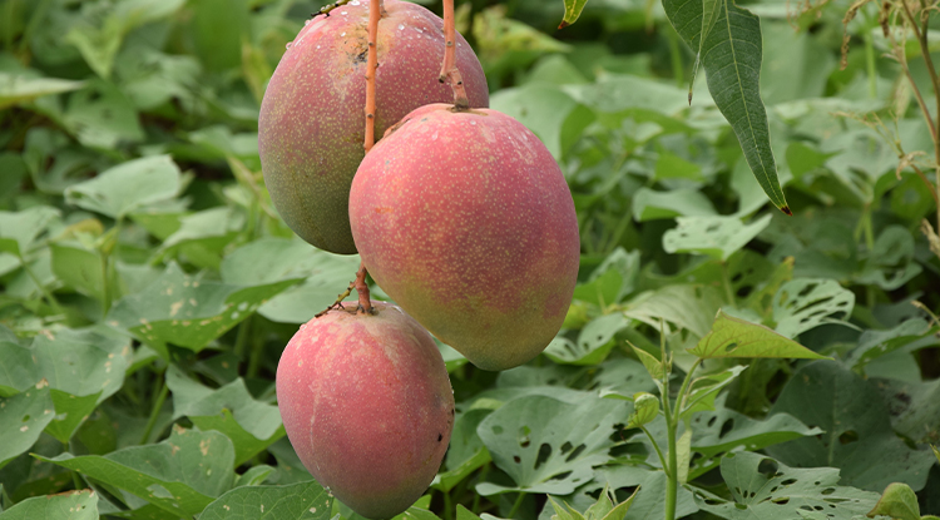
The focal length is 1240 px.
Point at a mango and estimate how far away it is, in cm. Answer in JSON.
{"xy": [470, 232], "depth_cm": 48.9}
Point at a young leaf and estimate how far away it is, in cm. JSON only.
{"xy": [747, 341], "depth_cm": 65.6}
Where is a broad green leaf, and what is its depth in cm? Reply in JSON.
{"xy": [189, 308], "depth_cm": 86.2}
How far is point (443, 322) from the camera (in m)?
0.501
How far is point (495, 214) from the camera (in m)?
0.489
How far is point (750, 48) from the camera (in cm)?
54.6
